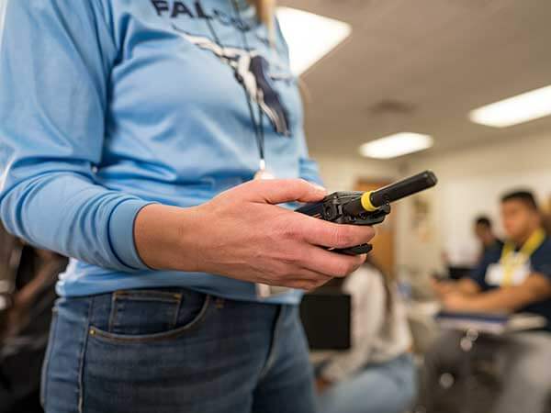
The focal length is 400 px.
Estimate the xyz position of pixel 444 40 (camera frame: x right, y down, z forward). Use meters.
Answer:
(0.59, -0.58, 1.38)

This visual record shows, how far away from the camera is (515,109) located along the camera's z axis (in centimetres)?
182

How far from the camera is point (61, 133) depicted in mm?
361

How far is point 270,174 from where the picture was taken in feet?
1.53

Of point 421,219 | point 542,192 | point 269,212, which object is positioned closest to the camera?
point 269,212

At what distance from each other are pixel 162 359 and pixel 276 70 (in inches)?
15.2

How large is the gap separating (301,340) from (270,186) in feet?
1.10

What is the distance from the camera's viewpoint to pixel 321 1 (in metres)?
0.81

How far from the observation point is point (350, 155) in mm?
5391

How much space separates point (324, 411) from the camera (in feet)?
4.22

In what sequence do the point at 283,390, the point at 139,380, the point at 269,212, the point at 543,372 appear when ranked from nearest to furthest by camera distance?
the point at 269,212
the point at 139,380
the point at 283,390
the point at 543,372

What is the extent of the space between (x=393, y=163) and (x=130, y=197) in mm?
5493

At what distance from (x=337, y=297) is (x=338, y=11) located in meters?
0.83

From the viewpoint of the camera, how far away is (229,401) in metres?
0.41

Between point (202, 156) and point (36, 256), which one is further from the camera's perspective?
point (36, 256)

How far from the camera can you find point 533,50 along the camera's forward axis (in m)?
0.65

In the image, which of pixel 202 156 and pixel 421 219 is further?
pixel 421 219

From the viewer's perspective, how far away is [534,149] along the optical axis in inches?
154

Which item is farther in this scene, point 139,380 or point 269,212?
point 139,380

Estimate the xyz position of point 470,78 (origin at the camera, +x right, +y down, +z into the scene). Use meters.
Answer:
(0.79, -0.52, 1.60)

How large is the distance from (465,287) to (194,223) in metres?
2.54

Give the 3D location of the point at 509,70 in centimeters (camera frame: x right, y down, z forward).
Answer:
(74, -43, 126)

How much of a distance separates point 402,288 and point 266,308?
3184 millimetres
